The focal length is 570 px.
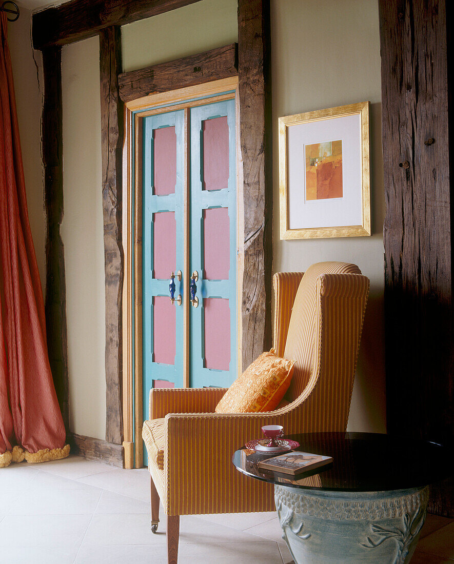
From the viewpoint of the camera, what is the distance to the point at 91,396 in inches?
144

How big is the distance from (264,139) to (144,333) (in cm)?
138

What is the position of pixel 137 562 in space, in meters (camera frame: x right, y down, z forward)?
(-0.34, 1.06, 2.15)

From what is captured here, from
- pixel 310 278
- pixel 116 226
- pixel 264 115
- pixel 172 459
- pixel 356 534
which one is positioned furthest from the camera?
pixel 116 226

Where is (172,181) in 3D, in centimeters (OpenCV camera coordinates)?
(-32, -59, 333)

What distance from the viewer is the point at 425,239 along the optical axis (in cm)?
235

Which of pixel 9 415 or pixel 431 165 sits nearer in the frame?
pixel 431 165

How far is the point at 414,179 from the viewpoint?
2373 mm

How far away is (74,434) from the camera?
372cm

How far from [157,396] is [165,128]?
1661 mm

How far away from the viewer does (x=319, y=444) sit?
5.81 ft

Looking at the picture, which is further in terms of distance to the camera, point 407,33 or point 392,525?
point 407,33

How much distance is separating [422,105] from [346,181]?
17.8 inches

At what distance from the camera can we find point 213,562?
84.4 inches

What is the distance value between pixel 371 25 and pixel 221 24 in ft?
2.83

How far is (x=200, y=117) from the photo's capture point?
10.5ft

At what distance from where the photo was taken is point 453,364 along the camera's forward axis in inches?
90.4

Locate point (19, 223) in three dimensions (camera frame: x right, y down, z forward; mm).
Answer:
(-1291, -362, 3537)

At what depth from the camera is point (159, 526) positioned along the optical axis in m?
2.51

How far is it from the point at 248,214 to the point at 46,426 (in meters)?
1.90

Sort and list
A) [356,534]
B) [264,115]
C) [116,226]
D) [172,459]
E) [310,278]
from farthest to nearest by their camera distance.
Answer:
[116,226] → [264,115] → [310,278] → [172,459] → [356,534]

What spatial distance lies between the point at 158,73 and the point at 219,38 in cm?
42

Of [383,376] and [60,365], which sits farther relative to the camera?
[60,365]
